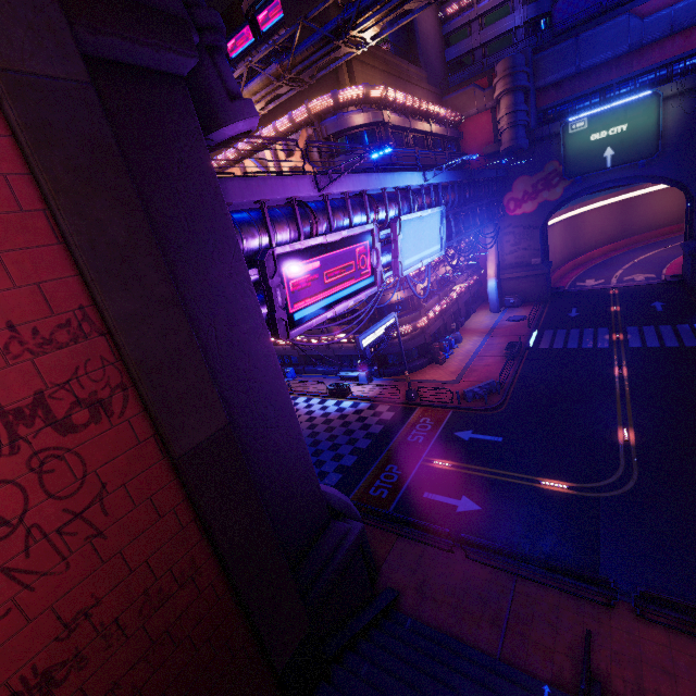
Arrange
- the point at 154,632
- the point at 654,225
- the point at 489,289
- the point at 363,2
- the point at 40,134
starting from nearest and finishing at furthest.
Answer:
the point at 40,134 → the point at 154,632 → the point at 363,2 → the point at 489,289 → the point at 654,225

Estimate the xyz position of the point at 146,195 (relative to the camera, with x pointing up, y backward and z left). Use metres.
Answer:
(3.17, -7.23, 4.19)

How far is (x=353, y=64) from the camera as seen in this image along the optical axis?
88.8 feet

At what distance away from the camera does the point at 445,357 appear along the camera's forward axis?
32.8m

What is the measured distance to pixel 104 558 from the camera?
19.0 ft

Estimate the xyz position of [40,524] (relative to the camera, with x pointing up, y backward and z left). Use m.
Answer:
(-2.61, -5.14, 4.54)

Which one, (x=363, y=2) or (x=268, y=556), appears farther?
(x=363, y=2)

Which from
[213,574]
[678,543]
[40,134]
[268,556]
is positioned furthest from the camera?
[678,543]

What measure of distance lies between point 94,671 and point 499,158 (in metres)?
48.2

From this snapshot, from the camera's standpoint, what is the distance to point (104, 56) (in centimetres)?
663

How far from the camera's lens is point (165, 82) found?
24.9 feet

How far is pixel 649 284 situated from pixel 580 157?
54.4 feet

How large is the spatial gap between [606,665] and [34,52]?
1873cm

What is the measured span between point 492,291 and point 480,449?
26.7 m

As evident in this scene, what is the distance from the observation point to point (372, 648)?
1091 cm

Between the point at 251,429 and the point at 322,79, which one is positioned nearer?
the point at 251,429

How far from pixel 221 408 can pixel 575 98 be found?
4835cm

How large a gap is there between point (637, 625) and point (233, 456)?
44.4 feet

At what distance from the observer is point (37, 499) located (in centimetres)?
512

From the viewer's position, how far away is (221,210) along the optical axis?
8.64m

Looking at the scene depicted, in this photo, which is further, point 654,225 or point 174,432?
point 654,225

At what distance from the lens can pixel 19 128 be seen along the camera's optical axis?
4.80m

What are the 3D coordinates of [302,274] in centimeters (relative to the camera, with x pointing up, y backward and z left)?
(260, -1234, 160)
